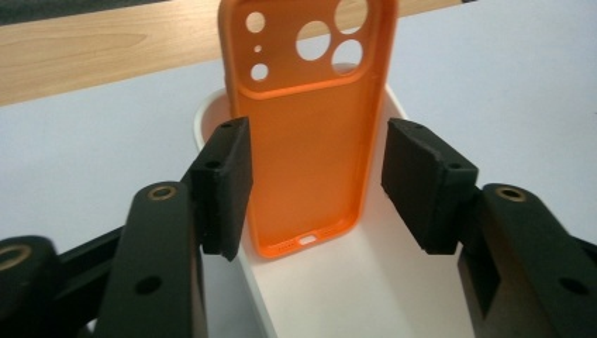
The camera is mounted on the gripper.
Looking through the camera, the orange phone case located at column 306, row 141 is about 15.8 cm away.
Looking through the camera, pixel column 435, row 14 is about 33.6 cm away.
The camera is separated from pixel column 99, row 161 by 20.3 cm.
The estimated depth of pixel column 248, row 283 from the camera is 10.6 cm.
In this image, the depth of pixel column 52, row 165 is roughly 19.6 cm.
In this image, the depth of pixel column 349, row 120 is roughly 16.0 cm.
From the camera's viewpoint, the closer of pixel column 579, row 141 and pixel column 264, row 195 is pixel column 264, row 195.
